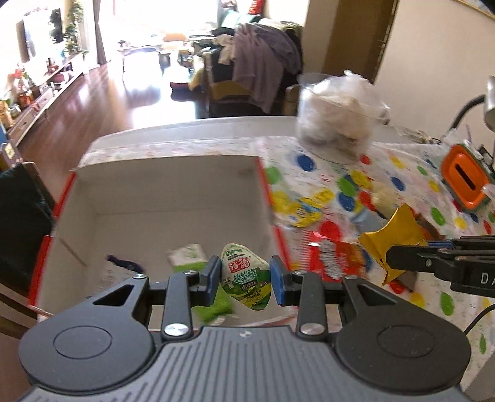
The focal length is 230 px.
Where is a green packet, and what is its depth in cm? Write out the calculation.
Position in the image: (244, 272)
Edge pixels: (232, 297), (257, 256)
Size in pixels = sqrt((257 - 232)**2 + (297 - 256)**2) = 48 px
Real size ~ 3.2 cm
Depth = focal length * real size / size in pixels = 230 * 3.2 / 48 = 15.3 cm
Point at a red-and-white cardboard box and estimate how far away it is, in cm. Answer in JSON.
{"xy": [135, 210], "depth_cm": 35.1}
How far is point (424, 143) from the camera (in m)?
0.656
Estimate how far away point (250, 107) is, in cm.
192.8
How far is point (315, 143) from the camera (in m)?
0.515
